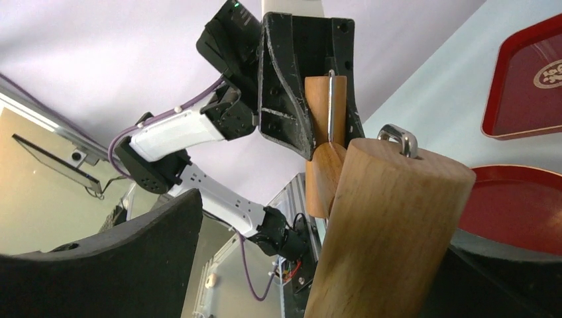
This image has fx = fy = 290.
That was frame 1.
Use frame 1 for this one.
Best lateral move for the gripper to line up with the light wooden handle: right.
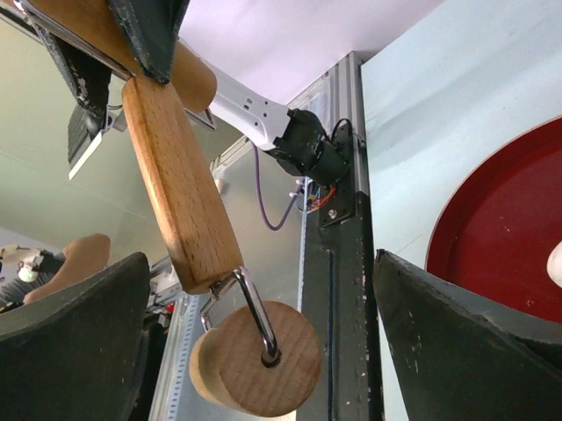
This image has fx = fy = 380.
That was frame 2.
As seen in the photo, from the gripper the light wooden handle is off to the left.
